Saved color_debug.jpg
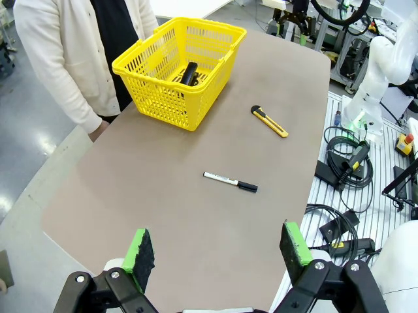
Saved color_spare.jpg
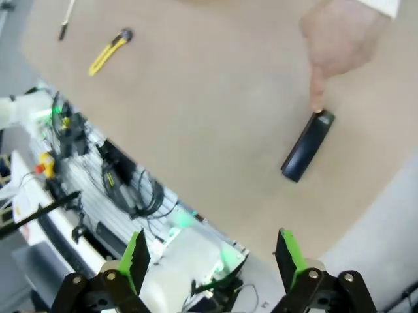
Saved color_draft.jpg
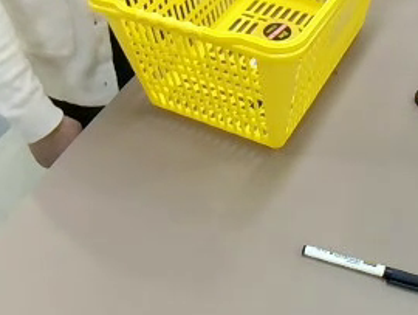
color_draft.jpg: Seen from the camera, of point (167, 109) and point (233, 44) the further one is point (167, 109).
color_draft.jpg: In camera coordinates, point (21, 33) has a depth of 0.78 meters.
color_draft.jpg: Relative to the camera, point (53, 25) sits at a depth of 0.76 meters.
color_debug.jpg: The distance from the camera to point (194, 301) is 0.42 meters.
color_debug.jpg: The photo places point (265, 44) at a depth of 0.97 meters.
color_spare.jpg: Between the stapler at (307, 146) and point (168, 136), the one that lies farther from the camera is point (168, 136).
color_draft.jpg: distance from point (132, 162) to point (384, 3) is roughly 0.46 meters
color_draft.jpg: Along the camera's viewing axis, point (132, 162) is 0.68 meters out.
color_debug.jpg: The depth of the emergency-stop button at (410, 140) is 0.77 meters.
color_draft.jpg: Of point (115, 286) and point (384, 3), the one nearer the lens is point (115, 286).
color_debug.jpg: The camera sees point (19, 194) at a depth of 1.46 meters.
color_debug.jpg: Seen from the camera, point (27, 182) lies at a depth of 1.53 meters.
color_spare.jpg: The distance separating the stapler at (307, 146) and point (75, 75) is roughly 0.56 meters.
